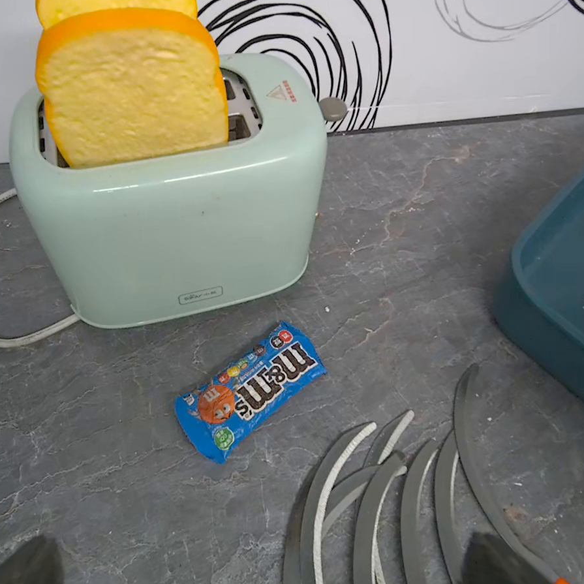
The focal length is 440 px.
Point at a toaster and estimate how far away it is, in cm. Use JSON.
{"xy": [169, 237], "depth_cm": 31.2}
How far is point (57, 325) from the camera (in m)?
0.40
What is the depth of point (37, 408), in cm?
36.4
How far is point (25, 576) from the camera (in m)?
0.08
